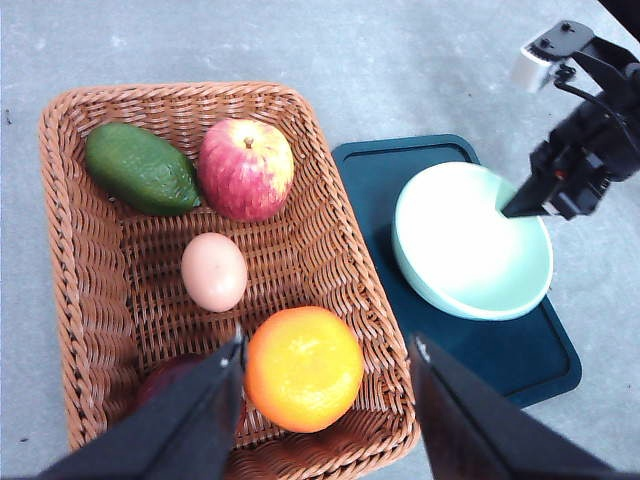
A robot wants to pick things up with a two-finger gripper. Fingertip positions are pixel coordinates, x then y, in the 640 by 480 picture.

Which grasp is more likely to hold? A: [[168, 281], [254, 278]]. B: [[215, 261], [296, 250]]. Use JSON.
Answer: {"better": "A", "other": "finger_hits_object"}

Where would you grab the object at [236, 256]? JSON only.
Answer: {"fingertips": [[166, 288], [256, 274]]}

